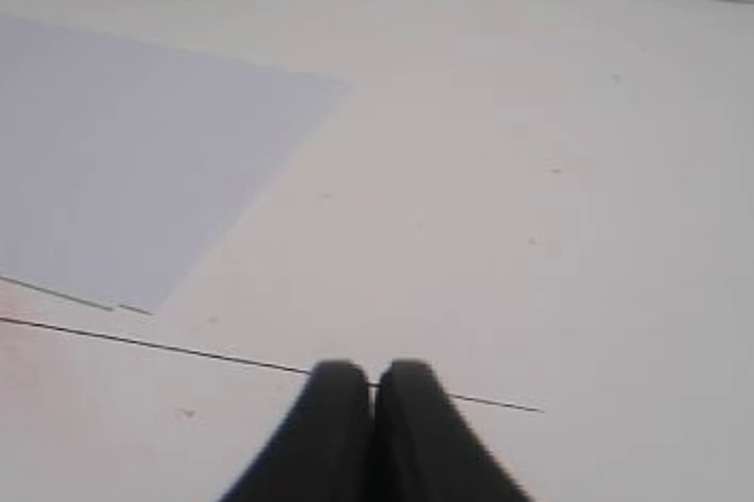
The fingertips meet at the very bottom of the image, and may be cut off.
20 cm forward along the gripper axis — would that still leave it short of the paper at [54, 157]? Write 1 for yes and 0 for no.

1

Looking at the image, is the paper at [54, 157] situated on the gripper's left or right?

left

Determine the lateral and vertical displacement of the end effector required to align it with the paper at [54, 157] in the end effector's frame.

left: 14.1 cm and down: 8.1 cm

